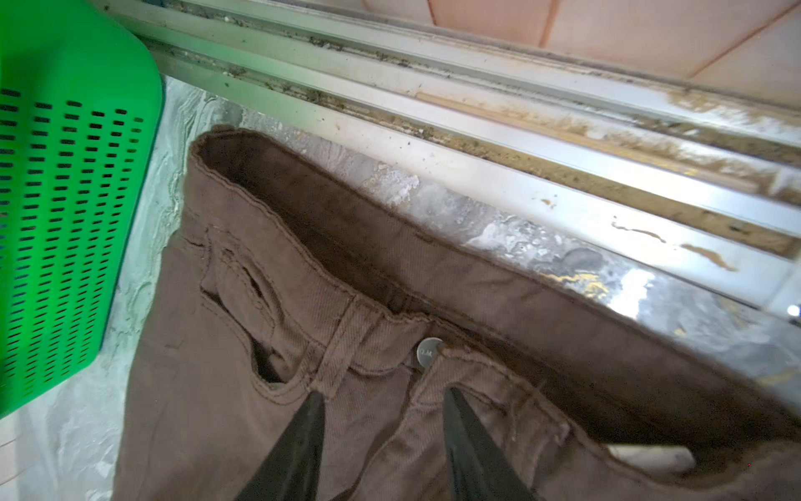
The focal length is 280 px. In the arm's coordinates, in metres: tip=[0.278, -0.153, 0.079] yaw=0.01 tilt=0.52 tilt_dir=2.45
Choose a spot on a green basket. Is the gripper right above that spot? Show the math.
Green basket: at (79, 77)
Spot straight below the gripper: (422, 334)
Gap right in the picture ≈ -0.186 m
Gap up in the picture ≈ 0.129 m
Picture right, in the arm's axes = (cos(yaw), sin(yaw)) = (cos(0.01), sin(0.01)) = (1.000, 0.010)
Picture up, in the arm's axes = (-sin(yaw), cos(yaw)) = (-0.010, 1.000)
Move = gap right × picture right + gap up × picture up = -0.186 × (1.000, 0.010) + 0.129 × (-0.010, 1.000) = (-0.187, 0.127) m
Target = tip + move = (0.278, -0.153) + (-0.187, 0.127) = (0.091, -0.026) m
Distance to move = √((-0.187)² + 0.127²) = 0.226 m
Lined up (within 0.02 m)? 0.226 ≥ 0.02, so no
